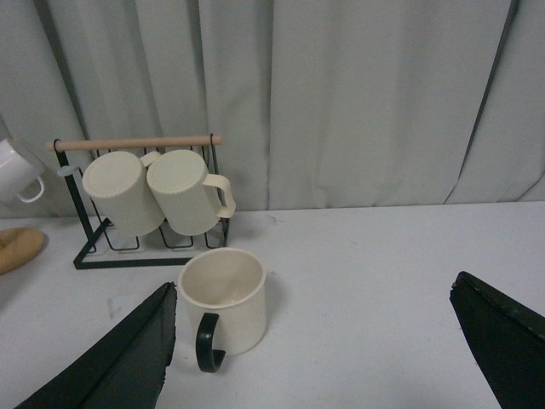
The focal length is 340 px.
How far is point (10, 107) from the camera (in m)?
0.490
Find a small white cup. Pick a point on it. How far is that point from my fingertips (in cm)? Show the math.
Where the fingertips would meet: at (299, 284), depth ~ 10.0 cm
Small white cup: at (114, 179), depth ~ 41.4 cm
Forward = object depth - fingertip depth = 41.4 - 10.0 = 31.4 cm
Right of the fingertips ~ -20.2 cm
Down from the fingertips ~ -5.8 cm
Straight-line distance = sqrt(forward**2 + right**2 + down**2) = sqrt(31.4**2 + (-20.2)**2 + (-5.8)**2) = 37.8 cm
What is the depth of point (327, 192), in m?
0.595
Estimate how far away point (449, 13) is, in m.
0.429
